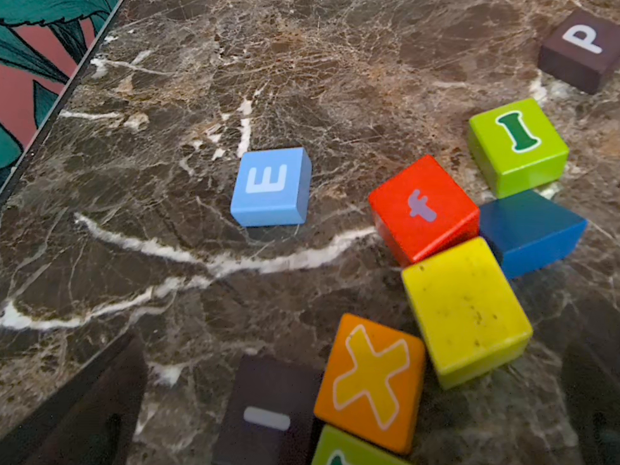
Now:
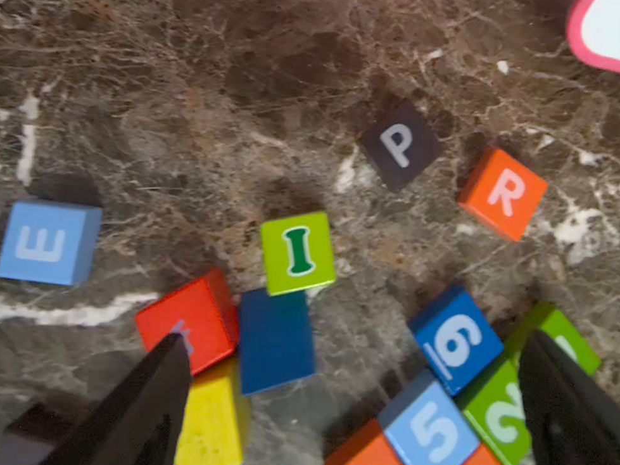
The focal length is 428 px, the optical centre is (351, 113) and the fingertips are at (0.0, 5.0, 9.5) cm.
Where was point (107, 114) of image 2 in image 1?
[306, 98]
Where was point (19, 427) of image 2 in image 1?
[251, 377]
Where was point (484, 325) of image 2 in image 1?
out of view
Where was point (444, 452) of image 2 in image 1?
out of view
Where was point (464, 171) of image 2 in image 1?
out of view
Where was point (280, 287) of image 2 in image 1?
[509, 178]
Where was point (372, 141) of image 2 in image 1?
[555, 43]
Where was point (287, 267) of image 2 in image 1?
[510, 146]
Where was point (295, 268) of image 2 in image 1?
[519, 145]
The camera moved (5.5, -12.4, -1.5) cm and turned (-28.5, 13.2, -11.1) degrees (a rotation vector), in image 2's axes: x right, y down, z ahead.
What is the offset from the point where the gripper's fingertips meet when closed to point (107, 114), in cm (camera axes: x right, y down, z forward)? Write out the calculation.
Same point in image 1: (306, 98)
Lens distortion: small
With the camera's turn undone = (306, 98) rotated by (28.5, -13.2, 11.1) degrees = (212, -170)
Shift in y = -170 − 114 = -284 px
Pixels from centre = -170 − 113 = -283 px
Depth = (focal length × move down − pixels from centre × move ahead) ÷ shift = (428 × (-12.4) − (-283) × (-1.5)) ÷ (-284) = (-5307.2 − 424.5) ÷ (-284) = -5731.7 ÷ (-284) = 20.2 cm
Right of the camera = (x − centre x) × depth ÷ focal length = (107 − 351) × 20.2 ÷ 428 = -11.5 cm
Down from the camera = (y − centre y) × depth ÷ focal length = (114 − 113) × 20.2 ÷ 428 = 0.0 cm
From the fingertips = (right, down, depth) − fingertips = (-11.5, 0.0, 20.2) − (0.0, 5.0, 9.5) = (-11.5, -5.0, 10.7) cm
Would closing now pinch that exact spot? no
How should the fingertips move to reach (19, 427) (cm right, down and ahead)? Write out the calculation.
Same point in image 1: (251, 377)
Lens distortion: small
With the camera's turn undone = (251, 377) rotated by (28.5, -13.2, 11.1) degrees = (134, 117)
Shift in y = 117 − 427 = -310 px
Pixels from centre = 117 − 113 = 4 px
Depth = (focal length × move down − pixels from centre × move ahead) ÷ shift = (428 × (-12.4) − 4 × (-1.5)) ÷ (-310) = (-5307.2 − (-6)) ÷ (-310) = -5301.2 ÷ (-310) = 17.1 cm
Right of the camera ≈ -13.3 cm
Down from the camera ≈ 11.8 cm
From the fingertips = (right, down, depth) − fingertips = (-13.3, 11.8, 17.1) − (0.0, 5.0, 9.5) = (-13.3, 6.8, 7.6) cm
Would closing now pinch that exact spot? no
